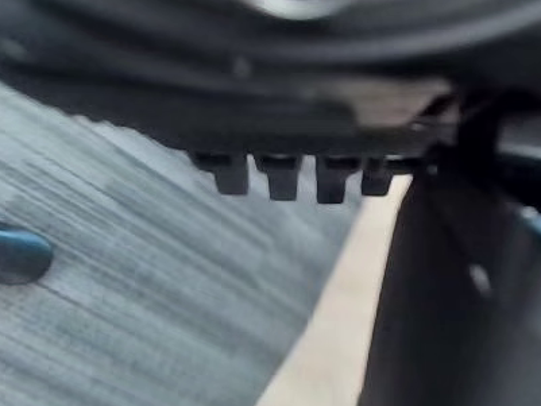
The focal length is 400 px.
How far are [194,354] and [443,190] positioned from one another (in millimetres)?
600

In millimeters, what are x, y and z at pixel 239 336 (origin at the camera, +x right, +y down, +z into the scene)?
(-45, 204, 618)

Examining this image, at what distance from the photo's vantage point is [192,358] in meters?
0.59

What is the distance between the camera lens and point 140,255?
1.921ft

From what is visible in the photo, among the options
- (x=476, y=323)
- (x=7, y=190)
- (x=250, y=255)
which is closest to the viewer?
(x=476, y=323)

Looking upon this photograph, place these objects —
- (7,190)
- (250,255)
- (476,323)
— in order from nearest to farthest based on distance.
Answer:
(476,323), (7,190), (250,255)

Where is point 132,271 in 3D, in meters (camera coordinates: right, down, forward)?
(-0.185, 0.096, 0.579)

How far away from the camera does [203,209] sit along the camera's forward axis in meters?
0.62

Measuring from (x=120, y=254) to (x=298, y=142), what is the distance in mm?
559

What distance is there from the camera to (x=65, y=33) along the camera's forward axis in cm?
5.8

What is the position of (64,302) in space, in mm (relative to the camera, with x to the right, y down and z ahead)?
(-257, 127, 547)

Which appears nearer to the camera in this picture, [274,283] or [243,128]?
[243,128]

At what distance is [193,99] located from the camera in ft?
0.18

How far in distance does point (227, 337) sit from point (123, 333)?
0.14 meters

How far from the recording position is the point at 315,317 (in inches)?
25.84

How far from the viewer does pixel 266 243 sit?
65.0 centimetres

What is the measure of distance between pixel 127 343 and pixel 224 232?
195 mm

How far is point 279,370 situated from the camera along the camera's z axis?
2.076 ft

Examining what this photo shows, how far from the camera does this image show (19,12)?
58 millimetres

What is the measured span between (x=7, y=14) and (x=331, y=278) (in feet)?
2.15

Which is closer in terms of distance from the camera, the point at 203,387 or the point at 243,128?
the point at 243,128

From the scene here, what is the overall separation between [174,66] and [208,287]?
58.5 cm
